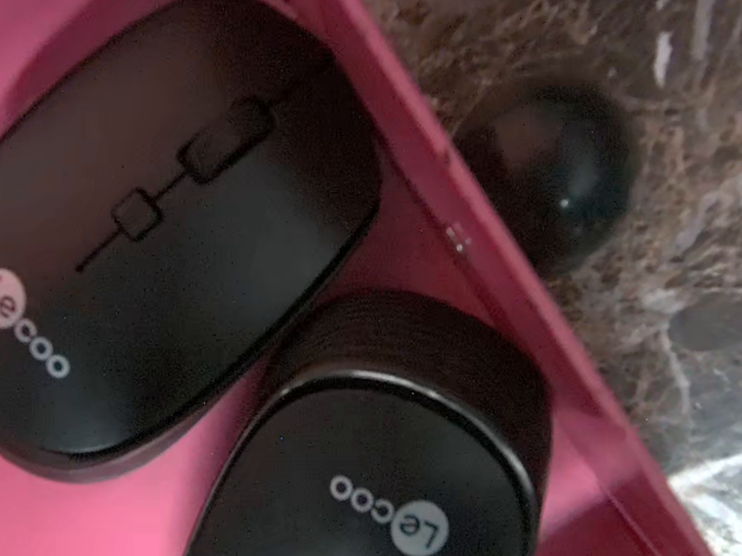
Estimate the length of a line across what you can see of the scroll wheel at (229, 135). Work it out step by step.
Physical size ~ 1.7 cm
Edges: (187, 171), (265, 106)
Size in pixels = sqrt((265 - 187)**2 + (171 - 106)**2) = 102 px
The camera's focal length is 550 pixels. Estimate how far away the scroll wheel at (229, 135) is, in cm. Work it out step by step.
Distance from the camera = focal length * physical size / size in pixels = 550 * 1.7 / 102 = 9.2 cm
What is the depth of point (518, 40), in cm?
11.6
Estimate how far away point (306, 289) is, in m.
0.10
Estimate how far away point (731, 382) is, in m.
0.12
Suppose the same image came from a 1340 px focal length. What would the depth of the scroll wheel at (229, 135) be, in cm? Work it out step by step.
Distance from the camera = focal length * physical size / size in pixels = 1340 * 1.7 / 102 = 22.3 cm
